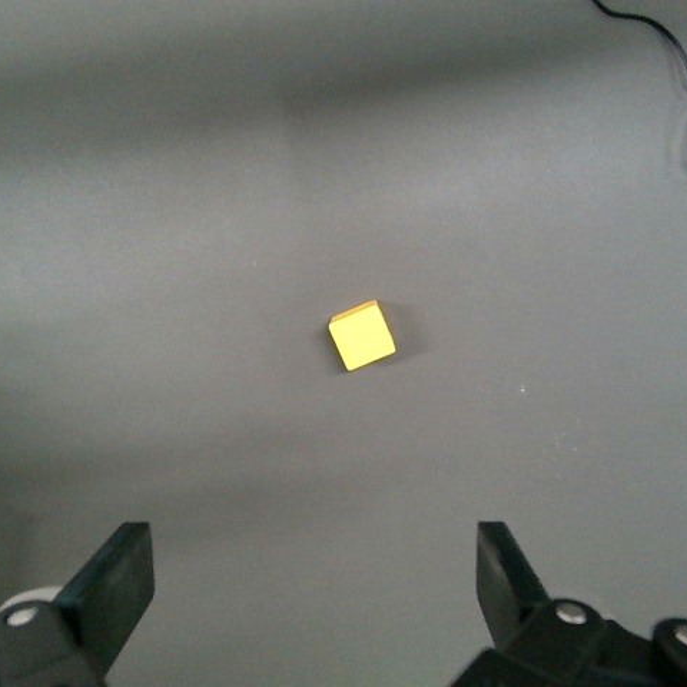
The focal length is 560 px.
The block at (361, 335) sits 53.2 centimetres from the camera.
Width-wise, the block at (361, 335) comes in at 5.6 centimetres.
